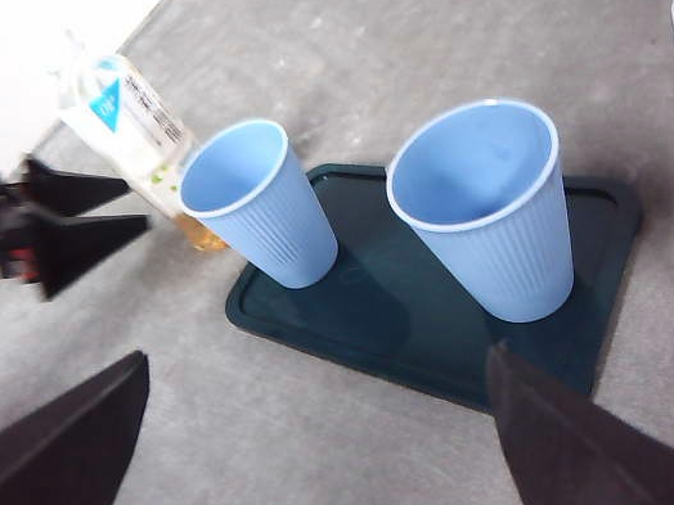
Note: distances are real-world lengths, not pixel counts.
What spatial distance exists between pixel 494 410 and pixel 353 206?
0.345 m

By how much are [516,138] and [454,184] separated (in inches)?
1.76

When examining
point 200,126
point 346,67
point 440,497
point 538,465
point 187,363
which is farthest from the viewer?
point 200,126

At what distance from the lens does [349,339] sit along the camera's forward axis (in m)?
0.385

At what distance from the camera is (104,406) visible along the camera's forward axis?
100 millimetres

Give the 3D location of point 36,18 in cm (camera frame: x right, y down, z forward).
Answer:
(-44.3, -34.6, 83.3)

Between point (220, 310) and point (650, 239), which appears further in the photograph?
point (220, 310)

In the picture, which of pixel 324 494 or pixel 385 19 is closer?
pixel 324 494

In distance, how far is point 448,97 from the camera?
19.09 inches

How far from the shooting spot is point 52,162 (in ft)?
2.599

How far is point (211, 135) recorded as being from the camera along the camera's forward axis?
0.628 metres

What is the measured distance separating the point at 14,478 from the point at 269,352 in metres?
0.339

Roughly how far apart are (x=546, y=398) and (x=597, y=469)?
16mm

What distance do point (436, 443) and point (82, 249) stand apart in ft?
0.897

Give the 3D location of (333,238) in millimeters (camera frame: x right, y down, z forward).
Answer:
(-2, -11, 429)

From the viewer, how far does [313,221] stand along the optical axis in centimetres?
39.1

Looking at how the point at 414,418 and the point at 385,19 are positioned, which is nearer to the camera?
the point at 414,418

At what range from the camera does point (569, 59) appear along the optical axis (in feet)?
1.457

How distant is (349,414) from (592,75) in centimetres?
29.6

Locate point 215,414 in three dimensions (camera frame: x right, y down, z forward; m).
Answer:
(-0.084, 0.112, 0.405)

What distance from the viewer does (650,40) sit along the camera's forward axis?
1.371ft

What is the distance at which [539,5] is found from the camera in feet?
1.628

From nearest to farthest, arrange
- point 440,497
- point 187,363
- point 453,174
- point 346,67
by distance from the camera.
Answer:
1. point 440,497
2. point 453,174
3. point 187,363
4. point 346,67
